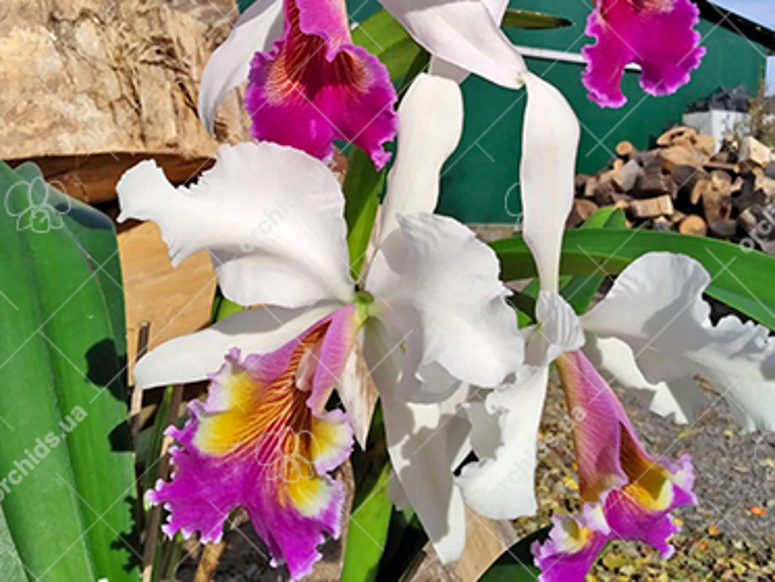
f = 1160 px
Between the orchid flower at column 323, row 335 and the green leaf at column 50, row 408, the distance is 0.135 metres.
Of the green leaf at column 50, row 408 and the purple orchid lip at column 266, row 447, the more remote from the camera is the green leaf.
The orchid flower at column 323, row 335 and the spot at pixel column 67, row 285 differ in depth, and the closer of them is the orchid flower at column 323, row 335.
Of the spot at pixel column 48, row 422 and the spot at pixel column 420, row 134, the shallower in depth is the spot at pixel column 420, row 134.
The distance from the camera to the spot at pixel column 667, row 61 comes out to 0.402 metres.
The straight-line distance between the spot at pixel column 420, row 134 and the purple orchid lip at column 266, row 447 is 0.110 metres.
